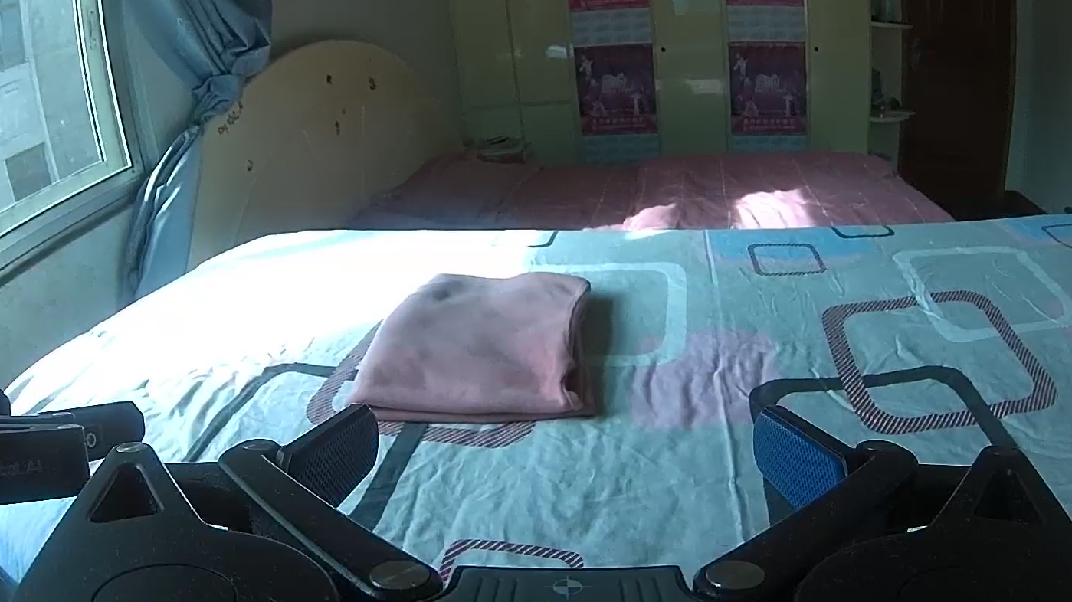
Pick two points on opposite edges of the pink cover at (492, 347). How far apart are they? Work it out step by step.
Real size ≈ 22.9 cm
Opposite edges: (367, 350), (579, 346)
Size in the image = √((579 - 367)² + (350 - 346)²) = 212 px
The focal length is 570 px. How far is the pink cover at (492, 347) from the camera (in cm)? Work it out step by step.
Depth = focal length · real size / size in the image = 570 · 22.9 / 212 = 61.6 cm
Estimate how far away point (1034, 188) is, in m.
2.70
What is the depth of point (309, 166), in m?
1.62
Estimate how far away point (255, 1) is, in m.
1.17
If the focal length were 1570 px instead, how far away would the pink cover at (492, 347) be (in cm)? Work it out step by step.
Depth = focal length · real size / size in the image = 1570 · 22.9 / 212 = 169.6 cm
